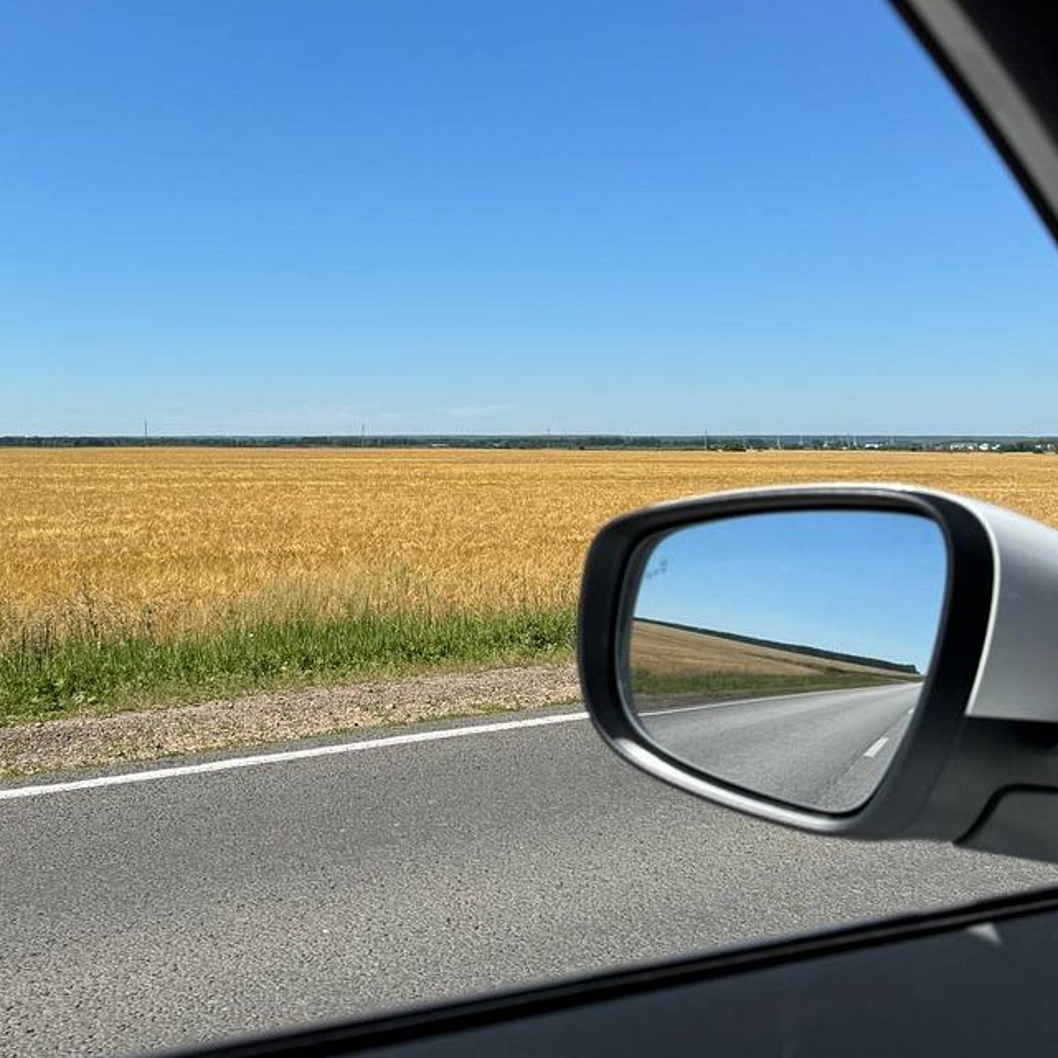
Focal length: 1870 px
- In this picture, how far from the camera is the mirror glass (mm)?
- 925 mm
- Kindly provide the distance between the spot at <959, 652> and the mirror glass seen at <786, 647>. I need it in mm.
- 198 mm
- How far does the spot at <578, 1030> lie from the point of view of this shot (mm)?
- 742 mm
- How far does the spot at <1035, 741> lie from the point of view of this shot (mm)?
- 712 mm
